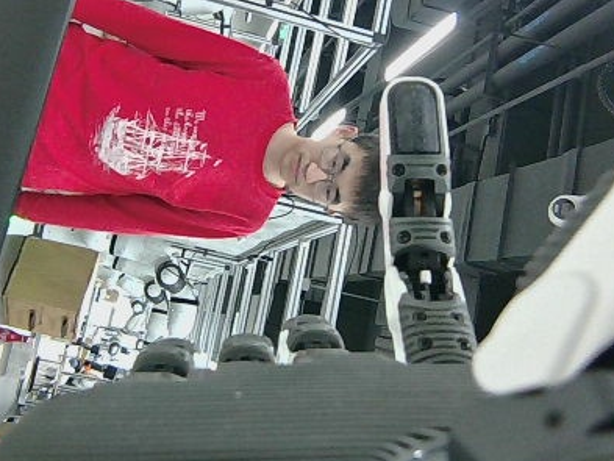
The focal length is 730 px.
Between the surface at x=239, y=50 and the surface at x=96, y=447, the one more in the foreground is the surface at x=96, y=447.
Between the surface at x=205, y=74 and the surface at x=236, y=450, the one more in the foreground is the surface at x=236, y=450.
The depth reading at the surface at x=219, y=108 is 4.7 ft.
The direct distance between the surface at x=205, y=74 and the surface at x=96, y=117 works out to 0.8 ft.
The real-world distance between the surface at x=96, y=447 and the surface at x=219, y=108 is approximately 4.5 ft.
